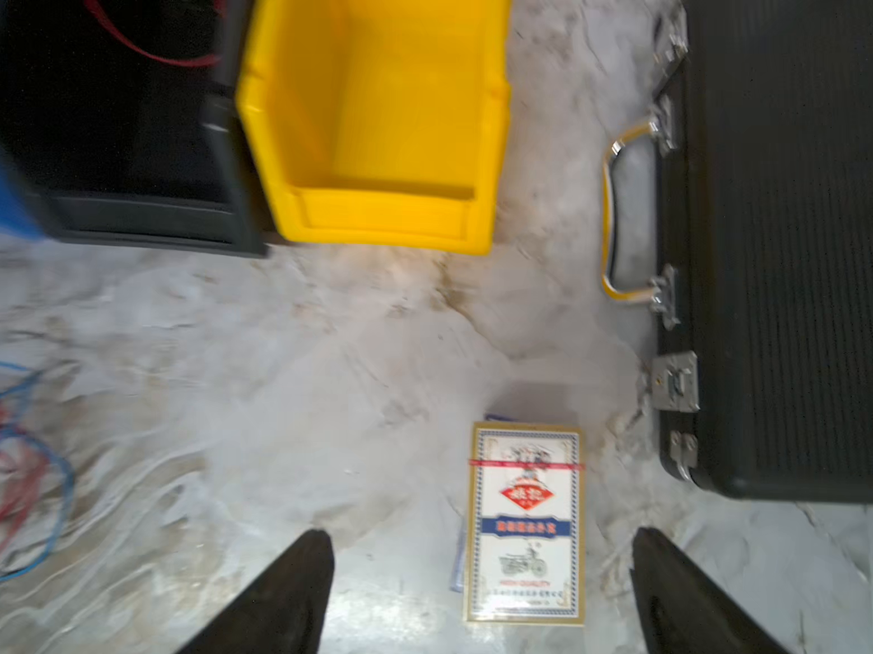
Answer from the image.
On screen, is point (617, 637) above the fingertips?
No.
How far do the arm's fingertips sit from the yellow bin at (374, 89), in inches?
Around 10.8in, I'd say.
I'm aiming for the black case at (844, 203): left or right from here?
Right, judging by the image.
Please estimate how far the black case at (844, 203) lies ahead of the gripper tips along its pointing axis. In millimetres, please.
141mm in the pointing direction.
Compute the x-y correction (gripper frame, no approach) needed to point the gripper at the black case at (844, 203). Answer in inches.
The gripper should go 7.3in to the right and 2.2in up.
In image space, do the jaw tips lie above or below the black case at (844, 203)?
The jaw tips appear below the black case at (844, 203) in the picture.
